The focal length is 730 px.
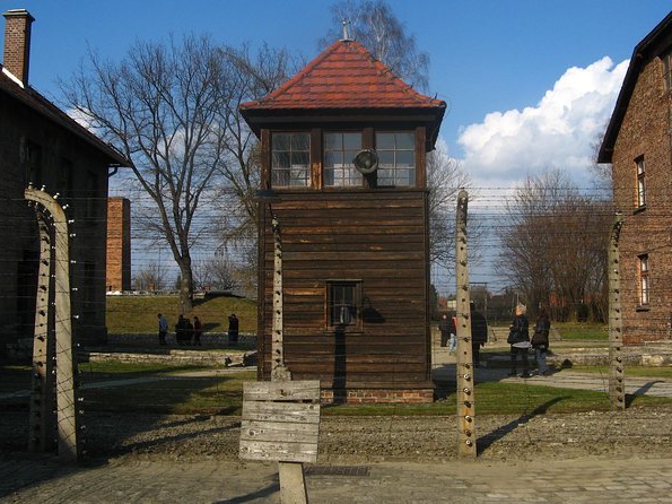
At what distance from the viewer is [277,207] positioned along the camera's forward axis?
45.2ft

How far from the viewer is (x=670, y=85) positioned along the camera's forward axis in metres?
24.0

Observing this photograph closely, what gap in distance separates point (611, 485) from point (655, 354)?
13588mm

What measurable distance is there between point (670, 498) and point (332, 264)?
25.8 ft

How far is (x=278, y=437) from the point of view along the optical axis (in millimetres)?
5371

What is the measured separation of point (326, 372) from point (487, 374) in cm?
650

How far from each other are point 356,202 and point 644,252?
1578 centimetres

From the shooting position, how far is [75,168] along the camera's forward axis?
2669cm

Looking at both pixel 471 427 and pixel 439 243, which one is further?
pixel 439 243

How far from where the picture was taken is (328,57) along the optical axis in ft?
49.6

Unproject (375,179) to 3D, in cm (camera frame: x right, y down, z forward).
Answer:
(75, -138, 1380)

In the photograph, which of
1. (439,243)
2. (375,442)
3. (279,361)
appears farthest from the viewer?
(439,243)

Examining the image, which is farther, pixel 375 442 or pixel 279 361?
pixel 279 361

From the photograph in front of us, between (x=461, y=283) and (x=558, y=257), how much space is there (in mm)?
34739

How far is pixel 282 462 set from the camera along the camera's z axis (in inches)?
213

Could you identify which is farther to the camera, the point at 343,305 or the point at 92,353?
the point at 92,353

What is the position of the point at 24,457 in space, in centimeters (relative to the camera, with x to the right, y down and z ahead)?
(-370, 244, 863)

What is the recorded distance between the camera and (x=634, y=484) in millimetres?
7398

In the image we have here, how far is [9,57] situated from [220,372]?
47.3ft

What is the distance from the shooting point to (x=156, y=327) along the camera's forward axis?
36688 millimetres

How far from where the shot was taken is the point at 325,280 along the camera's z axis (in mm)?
13695

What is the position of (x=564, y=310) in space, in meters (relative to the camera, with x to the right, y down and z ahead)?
(12.53, 3.19, 39.91)

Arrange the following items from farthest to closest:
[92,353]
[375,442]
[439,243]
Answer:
[439,243] > [92,353] > [375,442]
